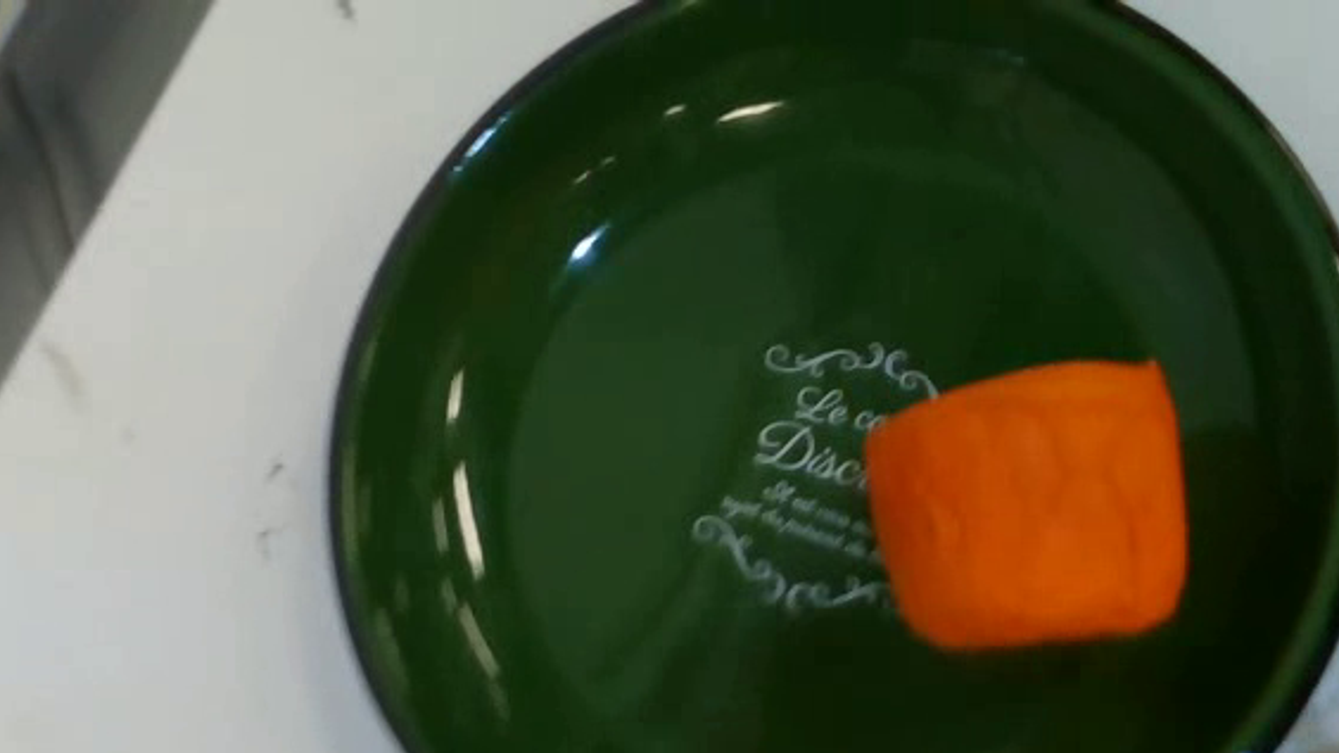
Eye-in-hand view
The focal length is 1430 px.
(1) For the green plate at pixel (749, 226) to end up at the orange block at pixel (1029, 488), does it shift right or left?
Solution: right
(2) Based on the image, is the orange block at pixel (1029, 488) more than 0.1 m across? Answer yes or no.
Solution: no
(3) In the frame, which way do you look from the orange block at pixel (1029, 488) to find the green plate at pixel (749, 226): down or up?
Solution: up
